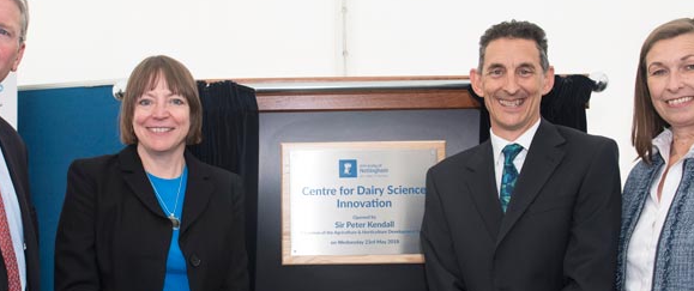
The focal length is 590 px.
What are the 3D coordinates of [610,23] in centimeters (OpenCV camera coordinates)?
(146, -68, 338)

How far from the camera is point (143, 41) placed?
11.6 feet

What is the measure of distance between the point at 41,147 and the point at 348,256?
169cm

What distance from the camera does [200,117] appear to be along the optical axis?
6.40ft

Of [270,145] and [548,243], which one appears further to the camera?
[270,145]

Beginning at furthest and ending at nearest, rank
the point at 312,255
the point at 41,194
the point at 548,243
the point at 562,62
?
1. the point at 562,62
2. the point at 41,194
3. the point at 312,255
4. the point at 548,243

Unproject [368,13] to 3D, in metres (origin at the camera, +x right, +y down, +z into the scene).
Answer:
(0.12, -0.76, 3.42)

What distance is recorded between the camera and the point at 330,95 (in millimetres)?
2285

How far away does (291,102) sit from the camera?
2.28m

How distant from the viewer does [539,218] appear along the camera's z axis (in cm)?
175

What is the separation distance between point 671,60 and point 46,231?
107 inches

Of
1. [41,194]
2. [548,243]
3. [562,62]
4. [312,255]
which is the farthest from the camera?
[562,62]

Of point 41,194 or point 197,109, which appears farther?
point 41,194

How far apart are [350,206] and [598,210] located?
2.89 feet

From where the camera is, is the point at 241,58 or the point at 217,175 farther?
the point at 241,58

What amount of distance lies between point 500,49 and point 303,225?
95cm

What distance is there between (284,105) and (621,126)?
213 cm

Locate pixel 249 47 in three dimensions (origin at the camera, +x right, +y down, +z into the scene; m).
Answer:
(-0.58, -0.58, 3.49)

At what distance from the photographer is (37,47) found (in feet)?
11.8

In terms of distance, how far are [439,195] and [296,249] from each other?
0.63m

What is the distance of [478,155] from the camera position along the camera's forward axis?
1.90 meters

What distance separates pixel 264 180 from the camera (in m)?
2.28

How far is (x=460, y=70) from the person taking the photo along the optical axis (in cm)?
343
